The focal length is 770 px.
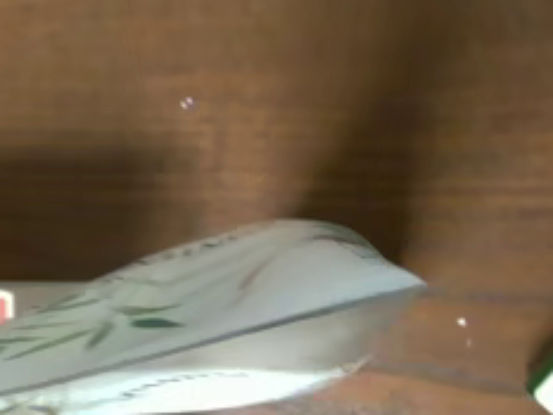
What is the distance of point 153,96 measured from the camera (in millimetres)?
301

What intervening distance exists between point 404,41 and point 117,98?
0.359 ft

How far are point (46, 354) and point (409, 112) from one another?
212mm

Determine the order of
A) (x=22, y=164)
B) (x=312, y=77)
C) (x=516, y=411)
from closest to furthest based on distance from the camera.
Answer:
(x=516, y=411)
(x=312, y=77)
(x=22, y=164)

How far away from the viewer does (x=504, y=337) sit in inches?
10.70

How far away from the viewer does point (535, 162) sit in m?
0.27

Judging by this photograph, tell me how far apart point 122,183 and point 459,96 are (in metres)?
0.13

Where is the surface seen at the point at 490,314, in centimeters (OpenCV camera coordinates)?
(6.8, 3.5, 27.3)

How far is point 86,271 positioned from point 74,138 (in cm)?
5.5

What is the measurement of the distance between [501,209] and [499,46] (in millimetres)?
55

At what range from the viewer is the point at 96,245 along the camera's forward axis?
0.989ft

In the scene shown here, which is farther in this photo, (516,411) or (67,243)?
(67,243)

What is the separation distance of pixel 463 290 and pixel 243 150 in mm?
91

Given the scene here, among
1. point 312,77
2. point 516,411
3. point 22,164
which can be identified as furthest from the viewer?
point 22,164

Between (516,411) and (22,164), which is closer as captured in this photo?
(516,411)

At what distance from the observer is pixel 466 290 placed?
10.82 inches

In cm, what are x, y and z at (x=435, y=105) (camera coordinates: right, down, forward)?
(5.2, -3.5, 28.1)

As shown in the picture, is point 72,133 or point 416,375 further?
point 72,133

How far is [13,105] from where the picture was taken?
12.32 inches

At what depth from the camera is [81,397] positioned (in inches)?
3.46

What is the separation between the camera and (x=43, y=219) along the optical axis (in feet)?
1.01

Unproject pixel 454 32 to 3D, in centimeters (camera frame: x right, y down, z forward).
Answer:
(5.9, -6.0, 28.2)

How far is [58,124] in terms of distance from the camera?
308 mm
